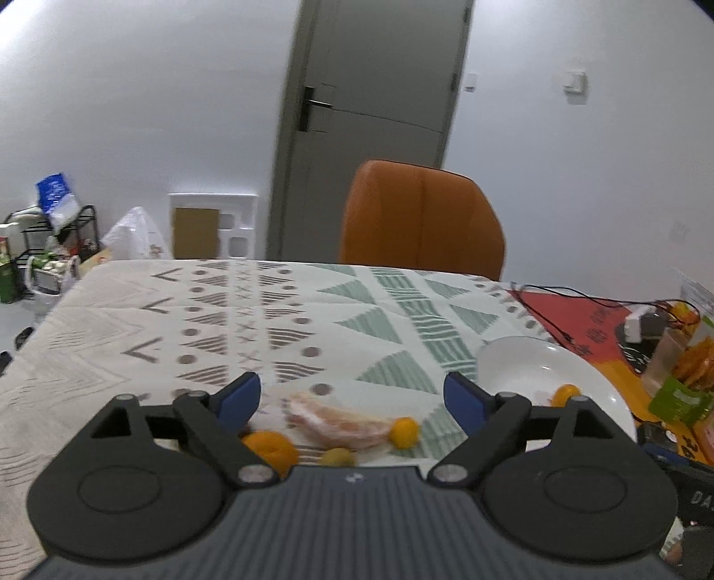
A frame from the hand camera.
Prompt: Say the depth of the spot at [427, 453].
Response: Around 23.8 cm.

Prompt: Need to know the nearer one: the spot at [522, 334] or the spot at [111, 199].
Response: The spot at [522, 334].

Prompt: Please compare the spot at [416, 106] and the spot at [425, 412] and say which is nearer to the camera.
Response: The spot at [425, 412].

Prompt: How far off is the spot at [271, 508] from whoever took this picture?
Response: Around 4.8 cm.

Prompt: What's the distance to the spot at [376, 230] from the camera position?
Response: Around 69.5 cm.

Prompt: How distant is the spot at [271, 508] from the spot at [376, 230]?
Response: Around 67.5 cm.

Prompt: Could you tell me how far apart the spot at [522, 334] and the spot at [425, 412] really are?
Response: Around 22.6 cm.

